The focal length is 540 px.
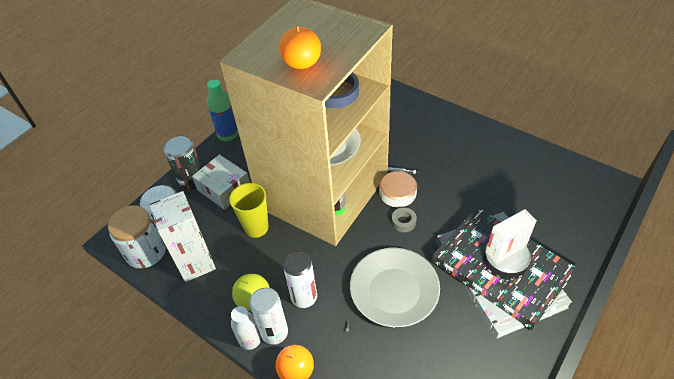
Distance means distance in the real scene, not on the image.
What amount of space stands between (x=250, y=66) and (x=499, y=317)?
64.6cm

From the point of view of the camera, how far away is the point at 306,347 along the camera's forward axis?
40.53 inches

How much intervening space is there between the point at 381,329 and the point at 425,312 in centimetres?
9.2

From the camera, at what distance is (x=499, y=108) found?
2.719 m

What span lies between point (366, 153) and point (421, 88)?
1.799 m

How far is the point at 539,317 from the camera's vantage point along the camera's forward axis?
987 mm

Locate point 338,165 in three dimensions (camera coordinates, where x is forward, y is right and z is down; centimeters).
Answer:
(112.9, 0.4, -5.1)

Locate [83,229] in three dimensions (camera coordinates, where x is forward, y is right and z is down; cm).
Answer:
(236.9, -110.9, 17.6)

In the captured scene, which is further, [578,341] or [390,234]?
[390,234]

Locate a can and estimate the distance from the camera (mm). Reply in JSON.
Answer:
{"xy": [300, 279], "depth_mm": 991}

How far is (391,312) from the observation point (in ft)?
3.485

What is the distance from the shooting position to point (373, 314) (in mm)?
1048

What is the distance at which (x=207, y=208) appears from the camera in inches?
49.40

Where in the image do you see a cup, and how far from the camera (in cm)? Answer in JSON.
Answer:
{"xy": [250, 201], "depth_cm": 118.5}

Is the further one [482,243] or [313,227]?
[313,227]

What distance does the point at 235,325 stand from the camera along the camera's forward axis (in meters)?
0.970

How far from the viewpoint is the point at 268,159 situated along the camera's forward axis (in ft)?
3.506

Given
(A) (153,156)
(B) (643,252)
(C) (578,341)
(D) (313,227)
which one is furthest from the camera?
(A) (153,156)

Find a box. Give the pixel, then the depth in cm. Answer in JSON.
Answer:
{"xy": [182, 236], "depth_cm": 102.9}

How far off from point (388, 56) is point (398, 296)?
1.539 ft
